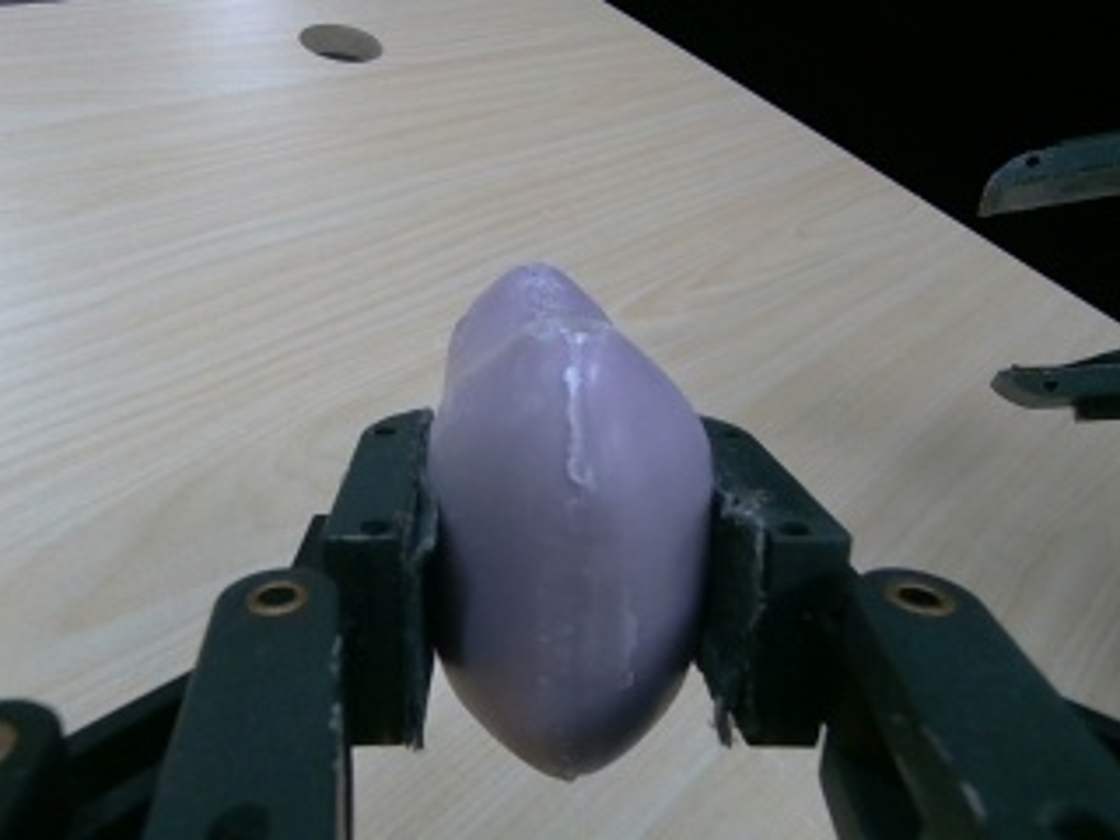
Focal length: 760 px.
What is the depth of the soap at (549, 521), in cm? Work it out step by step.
True span ≈ 2.8 cm
Edge pixels: (442, 521), (705, 521)
Apparent span = 705 - 442 = 263 px
Depth = focal length · true span / apparent span = 760 · 2.8 / 263 = 8.1 cm
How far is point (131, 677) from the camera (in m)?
0.197
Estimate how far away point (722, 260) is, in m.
0.393
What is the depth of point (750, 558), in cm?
7.7
